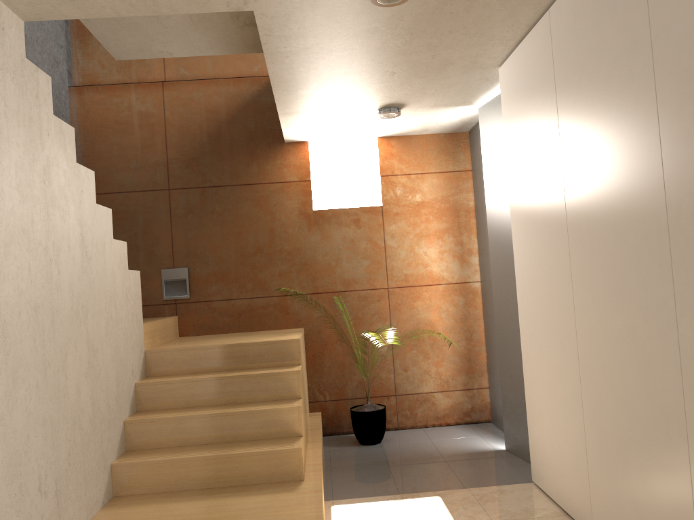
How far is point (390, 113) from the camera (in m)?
4.390
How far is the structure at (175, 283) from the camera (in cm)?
511.1
